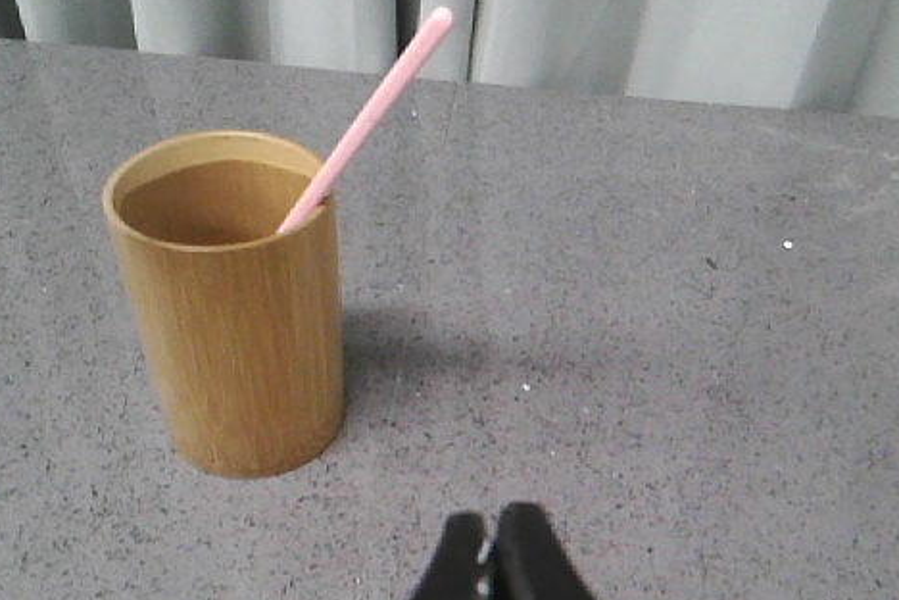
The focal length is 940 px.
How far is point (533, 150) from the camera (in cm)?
62.8
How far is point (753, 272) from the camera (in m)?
0.549
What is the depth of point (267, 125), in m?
0.628
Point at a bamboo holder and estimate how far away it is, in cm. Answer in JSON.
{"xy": [237, 304], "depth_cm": 34.3}
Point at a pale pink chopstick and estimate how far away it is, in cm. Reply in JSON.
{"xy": [437, 25], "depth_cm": 29.4}
